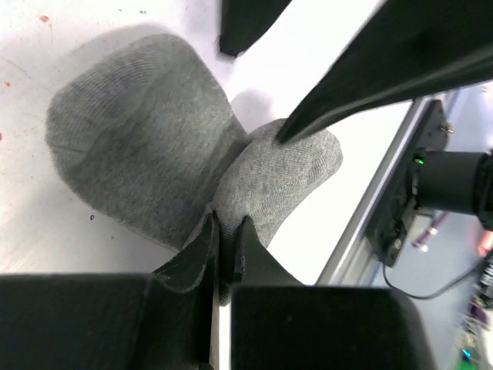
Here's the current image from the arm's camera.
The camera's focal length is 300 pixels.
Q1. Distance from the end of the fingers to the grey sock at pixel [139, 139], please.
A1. 5.9 cm

